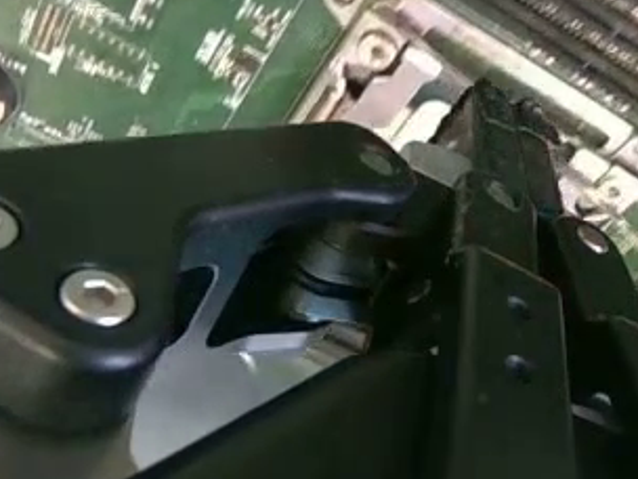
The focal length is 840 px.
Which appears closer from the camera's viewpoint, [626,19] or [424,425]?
[424,425]

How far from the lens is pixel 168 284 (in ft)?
0.259

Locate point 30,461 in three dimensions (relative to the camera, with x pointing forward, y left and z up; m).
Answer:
(0.072, 0.023, -0.018)

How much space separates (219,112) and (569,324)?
0.431 feet

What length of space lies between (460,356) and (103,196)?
1.50 inches

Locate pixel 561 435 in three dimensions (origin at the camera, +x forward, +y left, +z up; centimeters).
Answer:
(7.5, -2.2, -1.8)

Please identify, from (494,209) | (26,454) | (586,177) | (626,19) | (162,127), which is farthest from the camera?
(162,127)

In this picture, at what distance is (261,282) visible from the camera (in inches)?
4.21

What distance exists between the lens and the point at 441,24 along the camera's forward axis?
18.3 centimetres

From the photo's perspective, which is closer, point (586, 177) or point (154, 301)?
point (154, 301)

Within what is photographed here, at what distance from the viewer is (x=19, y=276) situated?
73 millimetres

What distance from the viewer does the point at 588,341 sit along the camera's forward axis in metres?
0.100

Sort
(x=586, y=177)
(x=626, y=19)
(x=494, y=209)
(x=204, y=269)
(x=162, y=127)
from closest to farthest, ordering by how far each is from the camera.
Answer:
(x=204, y=269)
(x=494, y=209)
(x=626, y=19)
(x=586, y=177)
(x=162, y=127)

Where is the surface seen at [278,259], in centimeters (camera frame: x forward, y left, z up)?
(10.6, 0.5, -0.2)

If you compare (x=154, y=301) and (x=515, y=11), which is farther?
(x=515, y=11)

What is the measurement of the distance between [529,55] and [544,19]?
0.010 meters

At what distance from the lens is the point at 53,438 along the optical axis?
74 mm

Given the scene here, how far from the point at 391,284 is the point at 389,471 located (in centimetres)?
4.1

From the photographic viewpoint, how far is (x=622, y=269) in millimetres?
116

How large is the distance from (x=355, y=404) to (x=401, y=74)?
122mm

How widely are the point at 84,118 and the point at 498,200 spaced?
0.139 metres

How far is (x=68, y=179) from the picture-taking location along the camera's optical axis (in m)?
0.085

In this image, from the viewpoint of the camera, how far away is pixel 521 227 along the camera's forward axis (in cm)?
11.5
